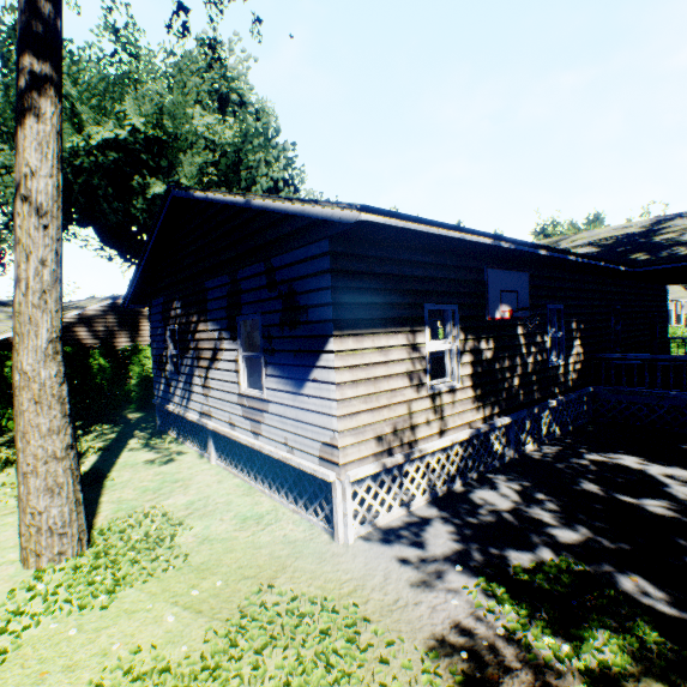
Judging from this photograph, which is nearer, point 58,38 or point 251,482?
point 58,38

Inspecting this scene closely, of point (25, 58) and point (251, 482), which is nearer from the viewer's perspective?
point (25, 58)

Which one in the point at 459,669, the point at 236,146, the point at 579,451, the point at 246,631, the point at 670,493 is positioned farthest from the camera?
the point at 236,146

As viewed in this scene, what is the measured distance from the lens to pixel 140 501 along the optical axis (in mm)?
7358

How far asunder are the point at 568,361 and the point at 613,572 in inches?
283

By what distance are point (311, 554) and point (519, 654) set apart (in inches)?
108

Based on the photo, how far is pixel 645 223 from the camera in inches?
568

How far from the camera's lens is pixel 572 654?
11.9 feet

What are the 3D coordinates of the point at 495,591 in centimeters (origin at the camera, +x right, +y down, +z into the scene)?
(176, 289, 451)

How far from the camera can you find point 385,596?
454 centimetres

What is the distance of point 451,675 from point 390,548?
6.77 ft

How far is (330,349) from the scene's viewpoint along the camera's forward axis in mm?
5570

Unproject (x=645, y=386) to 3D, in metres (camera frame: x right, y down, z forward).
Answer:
(8.45, 1.22, 11.10)

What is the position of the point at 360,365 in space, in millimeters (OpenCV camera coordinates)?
(244, 332, 5836)

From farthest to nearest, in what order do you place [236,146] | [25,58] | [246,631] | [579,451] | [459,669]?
[236,146], [579,451], [25,58], [246,631], [459,669]

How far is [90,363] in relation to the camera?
1529cm

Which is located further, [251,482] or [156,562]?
[251,482]

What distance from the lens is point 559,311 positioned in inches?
425

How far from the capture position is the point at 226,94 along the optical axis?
3349 cm

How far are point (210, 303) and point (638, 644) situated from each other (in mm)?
8722

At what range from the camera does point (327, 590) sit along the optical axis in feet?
15.3

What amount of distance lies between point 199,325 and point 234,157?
1953cm

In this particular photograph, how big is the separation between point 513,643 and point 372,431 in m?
2.96
